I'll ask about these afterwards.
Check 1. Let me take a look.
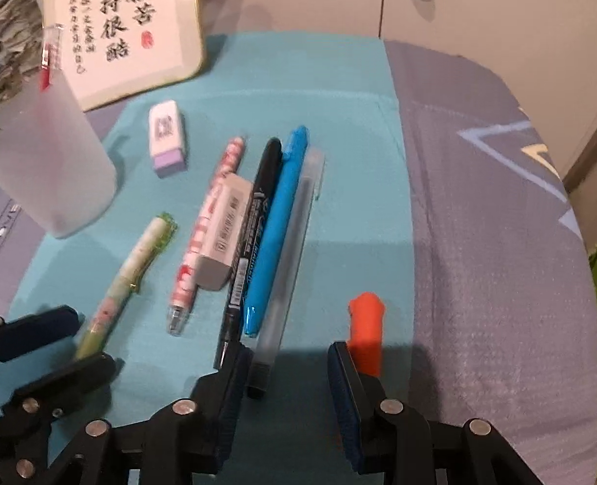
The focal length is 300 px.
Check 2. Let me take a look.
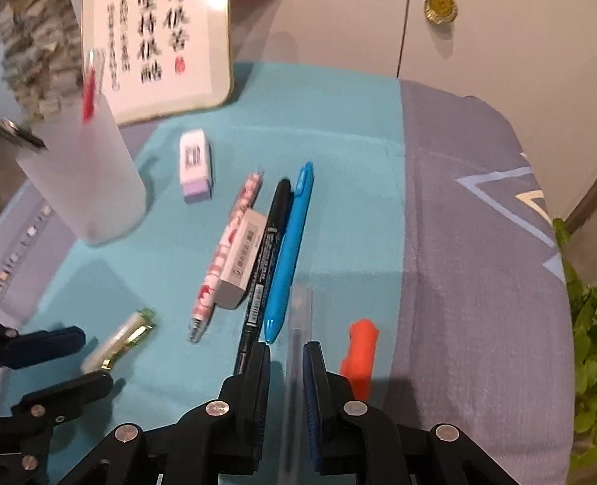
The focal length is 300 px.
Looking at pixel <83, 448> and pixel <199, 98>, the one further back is pixel <199, 98>.
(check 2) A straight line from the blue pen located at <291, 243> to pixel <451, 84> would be 52 centimetres long.
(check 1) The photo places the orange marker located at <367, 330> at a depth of 12 centimetres.
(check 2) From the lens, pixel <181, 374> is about 14 centimetres away.
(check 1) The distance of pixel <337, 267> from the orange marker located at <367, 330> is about 4 centimetres.
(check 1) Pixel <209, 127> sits 21 centimetres from the camera.
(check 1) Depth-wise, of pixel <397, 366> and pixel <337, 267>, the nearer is pixel <397, 366>.
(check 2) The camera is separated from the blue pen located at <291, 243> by 19 centimetres.
